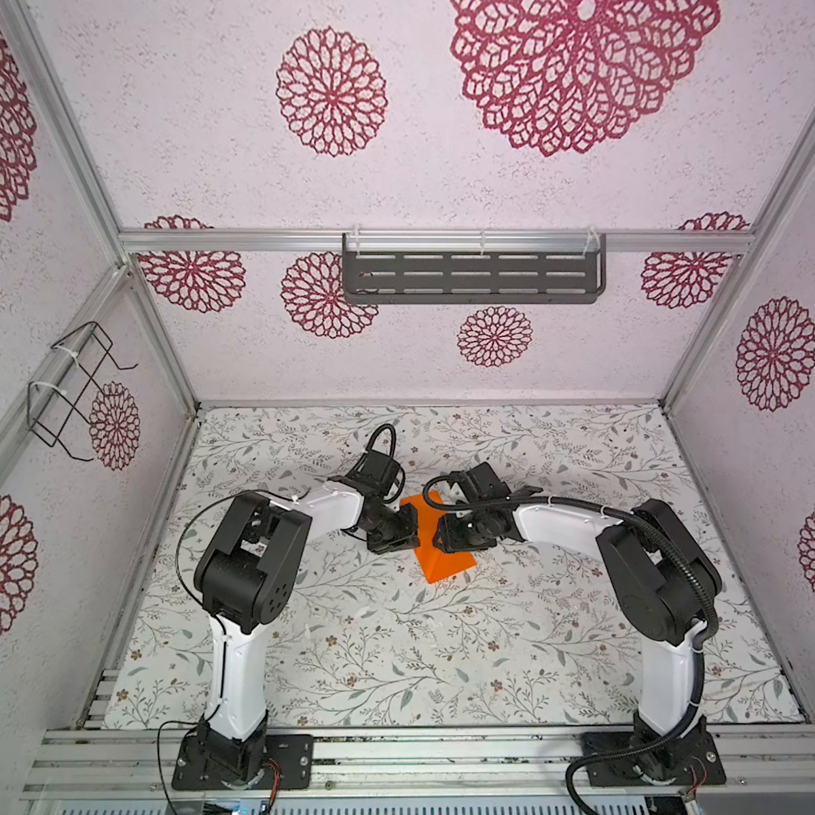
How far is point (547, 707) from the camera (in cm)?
80.9
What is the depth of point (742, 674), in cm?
84.2
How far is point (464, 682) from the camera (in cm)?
83.2
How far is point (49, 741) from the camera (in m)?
0.79
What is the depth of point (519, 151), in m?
0.85
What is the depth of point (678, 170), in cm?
87.3
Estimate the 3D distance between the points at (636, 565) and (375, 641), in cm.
50.0
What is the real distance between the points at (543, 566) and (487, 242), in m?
0.62
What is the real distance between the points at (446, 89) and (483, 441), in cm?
67.1
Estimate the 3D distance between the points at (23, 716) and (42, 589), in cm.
17.9
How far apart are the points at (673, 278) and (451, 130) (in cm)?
54.5
